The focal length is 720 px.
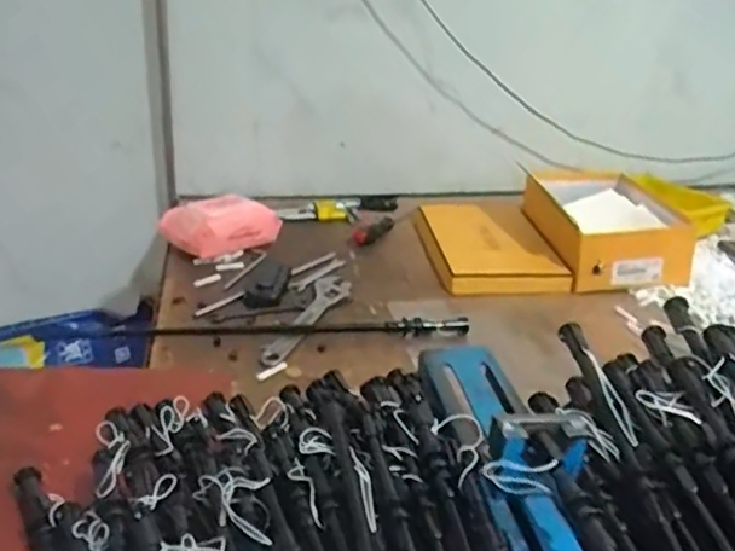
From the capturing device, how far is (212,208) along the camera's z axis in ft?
3.958

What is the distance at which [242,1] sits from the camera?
1.414 metres

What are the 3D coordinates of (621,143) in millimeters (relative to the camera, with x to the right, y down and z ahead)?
(589, -306, 1659)

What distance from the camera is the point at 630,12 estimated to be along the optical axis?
60.57 inches

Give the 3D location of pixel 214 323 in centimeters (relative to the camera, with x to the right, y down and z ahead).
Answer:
(-21.5, 6.7, 100.7)

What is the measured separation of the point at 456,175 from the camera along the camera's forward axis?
167.6 centimetres

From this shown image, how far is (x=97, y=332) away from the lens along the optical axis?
157.3 centimetres

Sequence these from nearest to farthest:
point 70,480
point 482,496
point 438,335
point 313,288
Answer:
point 482,496, point 70,480, point 438,335, point 313,288

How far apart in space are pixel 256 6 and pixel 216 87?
0.184 m

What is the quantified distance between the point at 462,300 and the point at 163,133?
0.756 metres

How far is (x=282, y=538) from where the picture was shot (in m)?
0.583

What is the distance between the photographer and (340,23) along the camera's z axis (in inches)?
58.93

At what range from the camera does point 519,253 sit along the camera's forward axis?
1237 mm

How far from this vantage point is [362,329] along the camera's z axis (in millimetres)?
1006

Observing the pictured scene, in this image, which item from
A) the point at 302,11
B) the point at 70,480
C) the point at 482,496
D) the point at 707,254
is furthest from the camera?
the point at 302,11

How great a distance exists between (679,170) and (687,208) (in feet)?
0.917

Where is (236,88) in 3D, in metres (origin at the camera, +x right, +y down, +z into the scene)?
(-0.281, -0.401, 1.538)

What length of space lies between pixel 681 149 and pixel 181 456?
4.577 feet

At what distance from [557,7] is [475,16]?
18.4 cm

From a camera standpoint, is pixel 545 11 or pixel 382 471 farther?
pixel 545 11

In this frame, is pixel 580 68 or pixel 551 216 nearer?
pixel 551 216

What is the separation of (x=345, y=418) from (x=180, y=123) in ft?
3.346

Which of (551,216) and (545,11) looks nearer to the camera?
(551,216)
